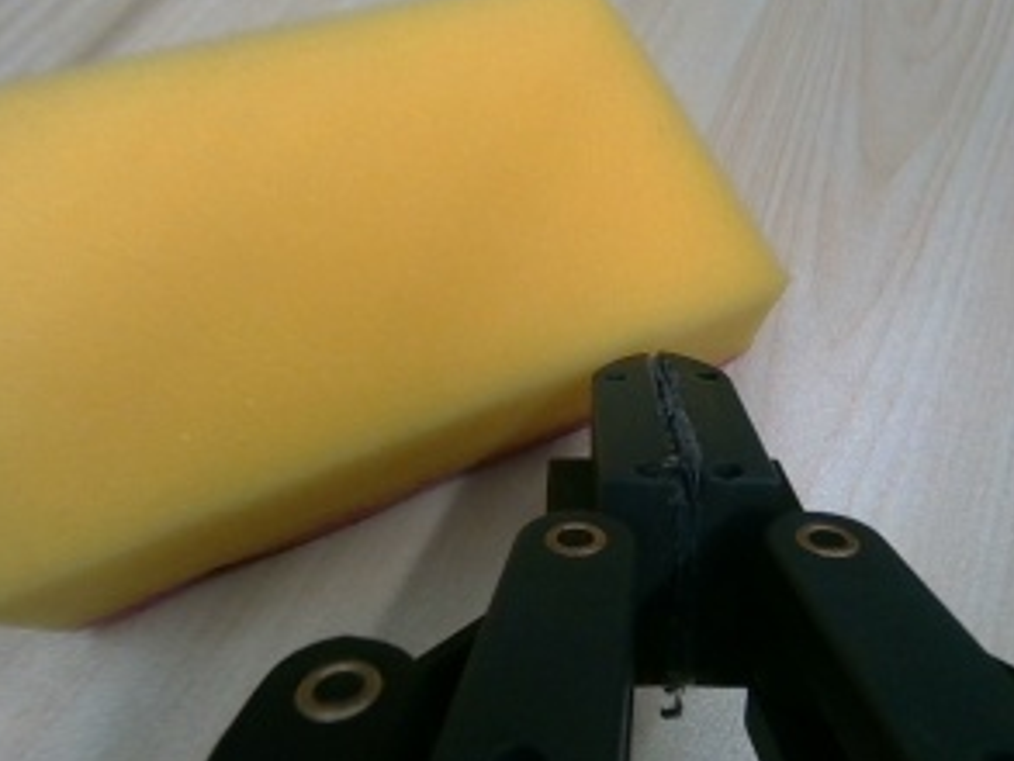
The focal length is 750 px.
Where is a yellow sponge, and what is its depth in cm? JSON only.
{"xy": [275, 257], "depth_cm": 10.2}
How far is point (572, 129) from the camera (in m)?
0.12
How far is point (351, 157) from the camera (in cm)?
11.0
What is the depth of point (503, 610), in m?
0.06
